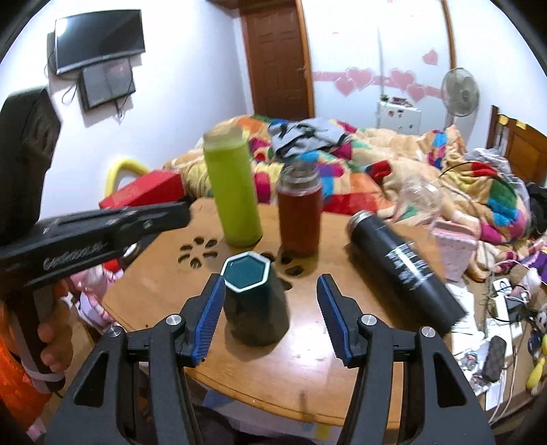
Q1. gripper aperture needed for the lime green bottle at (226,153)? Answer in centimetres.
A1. About 5.9 cm.

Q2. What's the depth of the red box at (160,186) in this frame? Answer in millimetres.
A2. About 598 mm.

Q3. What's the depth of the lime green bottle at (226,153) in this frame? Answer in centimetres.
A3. About 24.9 cm.

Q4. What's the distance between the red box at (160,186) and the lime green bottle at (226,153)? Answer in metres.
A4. About 0.456 m.

